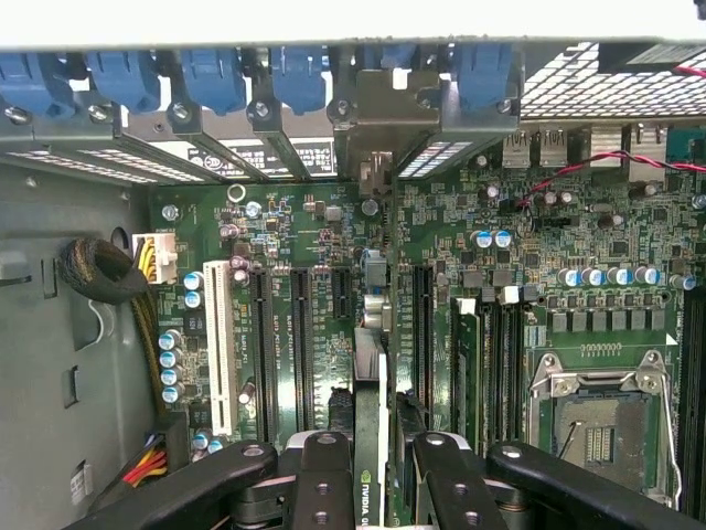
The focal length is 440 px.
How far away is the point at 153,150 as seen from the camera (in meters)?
0.134

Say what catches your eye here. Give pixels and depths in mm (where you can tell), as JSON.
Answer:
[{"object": "motherboard", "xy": [495, 320], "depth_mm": 222}, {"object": "gpu", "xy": [372, 443]}]

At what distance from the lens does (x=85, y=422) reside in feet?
0.564

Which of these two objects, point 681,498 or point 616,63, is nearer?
point 616,63

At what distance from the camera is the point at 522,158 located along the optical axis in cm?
20.3

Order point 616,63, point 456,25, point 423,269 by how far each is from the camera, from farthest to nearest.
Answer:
1. point 423,269
2. point 616,63
3. point 456,25

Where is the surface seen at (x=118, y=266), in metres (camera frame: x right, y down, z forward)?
(-0.096, -0.001, 0.178)

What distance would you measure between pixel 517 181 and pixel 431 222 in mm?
47

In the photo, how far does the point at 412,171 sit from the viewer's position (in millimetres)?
190

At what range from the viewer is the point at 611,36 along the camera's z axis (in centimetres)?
7.0

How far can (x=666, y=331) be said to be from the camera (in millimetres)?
227

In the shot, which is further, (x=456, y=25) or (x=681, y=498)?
(x=681, y=498)

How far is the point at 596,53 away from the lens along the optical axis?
11.1 centimetres

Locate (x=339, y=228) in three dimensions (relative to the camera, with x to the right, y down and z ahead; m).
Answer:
(-0.007, -0.021, 0.220)

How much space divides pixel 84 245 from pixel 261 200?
0.273 feet

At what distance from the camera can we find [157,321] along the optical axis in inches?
8.64

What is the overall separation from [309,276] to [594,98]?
0.467 feet

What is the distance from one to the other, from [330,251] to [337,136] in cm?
10.2
